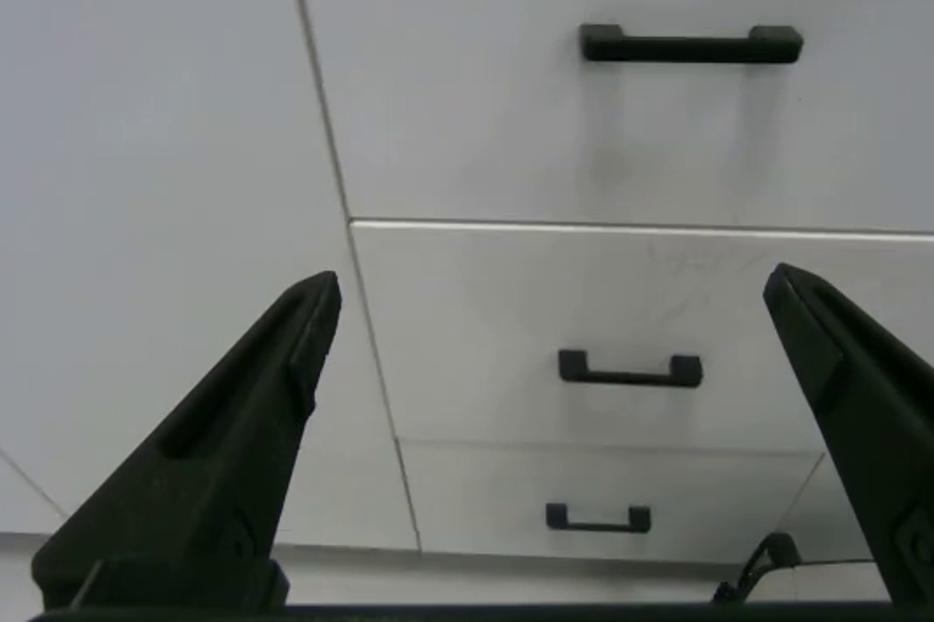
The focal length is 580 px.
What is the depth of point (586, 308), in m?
0.387
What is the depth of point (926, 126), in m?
0.304
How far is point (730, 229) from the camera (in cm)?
34.8
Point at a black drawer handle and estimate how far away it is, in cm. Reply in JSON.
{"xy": [772, 42], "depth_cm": 26.2}
